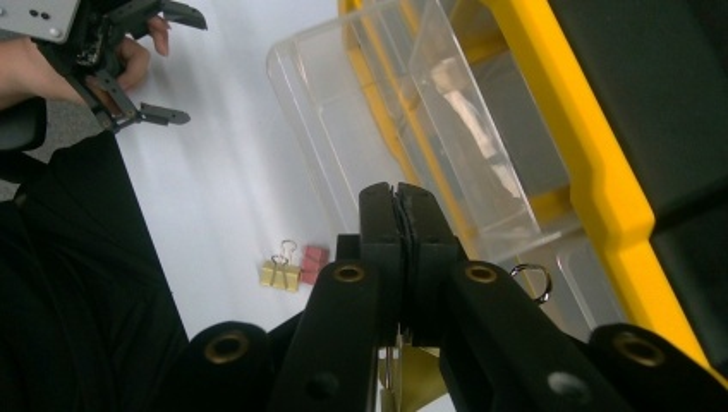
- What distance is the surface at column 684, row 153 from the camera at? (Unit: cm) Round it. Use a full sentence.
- The surface at column 684, row 153 appears at a camera distance of 13 centimeters.
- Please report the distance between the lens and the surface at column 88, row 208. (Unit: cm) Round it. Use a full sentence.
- Looking through the camera, the surface at column 88, row 208 is about 49 centimeters away.
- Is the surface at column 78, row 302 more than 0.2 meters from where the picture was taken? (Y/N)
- Y
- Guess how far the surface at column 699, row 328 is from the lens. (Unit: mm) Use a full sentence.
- Seen from the camera, the surface at column 699, row 328 lies at a depth of 134 millimeters.
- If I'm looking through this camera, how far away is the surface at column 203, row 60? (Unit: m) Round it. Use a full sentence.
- The surface at column 203, row 60 is at a depth of 0.45 meters.
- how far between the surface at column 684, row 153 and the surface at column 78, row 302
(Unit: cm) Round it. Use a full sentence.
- Going straight from the surface at column 684, row 153 to the surface at column 78, row 302 covers 56 centimeters.
